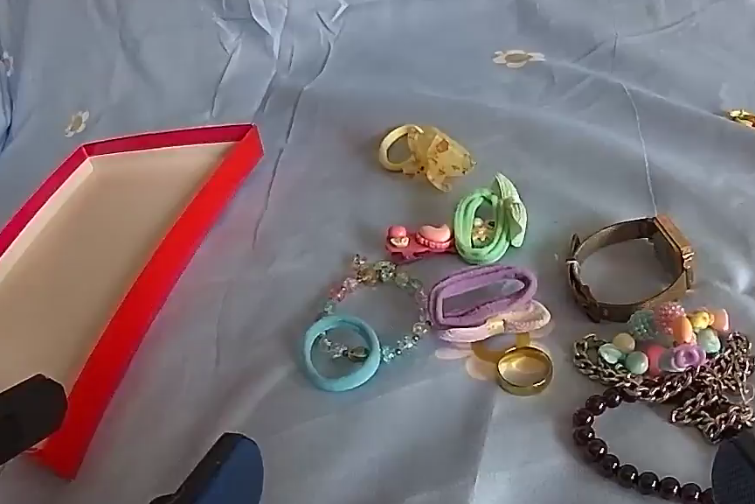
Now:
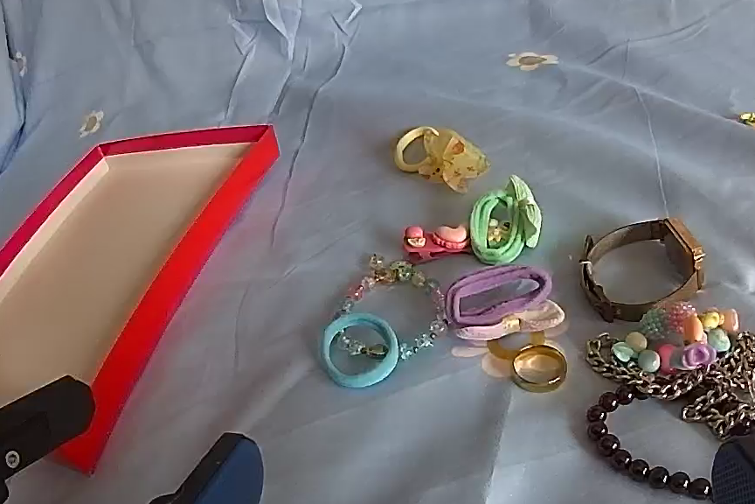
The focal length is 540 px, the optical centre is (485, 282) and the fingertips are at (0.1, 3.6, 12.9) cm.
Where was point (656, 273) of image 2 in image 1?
[644, 273]
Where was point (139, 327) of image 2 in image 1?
[120, 328]
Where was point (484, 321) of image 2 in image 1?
[468, 322]
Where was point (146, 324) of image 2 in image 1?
[127, 325]
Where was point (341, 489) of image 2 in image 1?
[322, 497]
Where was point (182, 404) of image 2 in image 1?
[163, 407]
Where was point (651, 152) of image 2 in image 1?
[640, 149]
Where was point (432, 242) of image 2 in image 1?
[416, 242]
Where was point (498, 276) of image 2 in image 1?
[482, 276]
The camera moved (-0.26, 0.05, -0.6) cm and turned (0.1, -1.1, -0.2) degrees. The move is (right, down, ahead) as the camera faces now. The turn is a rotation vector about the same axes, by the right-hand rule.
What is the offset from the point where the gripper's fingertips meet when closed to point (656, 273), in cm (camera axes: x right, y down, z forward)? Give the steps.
Same point in image 1: (644, 273)
Lens distortion: small
Corrected for the turn = (644, 273) rotated by (-0.1, 1.1, 0.2) degrees = (655, 274)
Shift in x = 655 - 656 = -1 px, too small to triangulate
Depth by eye ≈ 25.7 cm
Right of the camera ≈ 8.4 cm
Down from the camera ≈ -0.4 cm
Offset = (right, down, depth) - fingertips = (8.4, -0.4, 25.7) - (0.1, 3.6, 12.9) = (8.3, -4.0, 12.8) cm
If I closed now, would that point be between the fingertips? no
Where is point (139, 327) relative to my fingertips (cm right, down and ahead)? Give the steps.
Same point in image 1: (120, 328)
Lens distortion: too large to triangulate
Depth by eye ≈ 24.9 cm
Right of the camera ≈ -18.8 cm
Down from the camera ≈ 2.5 cm
Offset = (right, down, depth) - fingertips = (-18.8, 2.5, 24.9) - (0.1, 3.6, 12.9) = (-18.9, -1.1, 12.0) cm
If I closed now, would that point be between the fingertips? no
